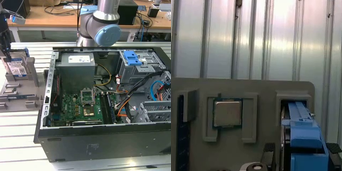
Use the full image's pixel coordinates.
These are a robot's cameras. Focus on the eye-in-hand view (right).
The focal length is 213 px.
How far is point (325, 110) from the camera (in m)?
0.275
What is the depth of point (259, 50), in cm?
27.4
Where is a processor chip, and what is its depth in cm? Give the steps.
Pixel: (227, 112)
Opposite edges: (214, 113), (241, 113)
Span in pixels = 241 - 214 = 27 px
Real span ≈ 3.2 cm
Depth = focal length × real span / span in pixels = 213 × 3.2 / 27 = 25.2 cm
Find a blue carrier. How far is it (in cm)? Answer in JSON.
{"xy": [304, 153], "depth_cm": 11.6}
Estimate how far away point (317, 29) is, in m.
0.276
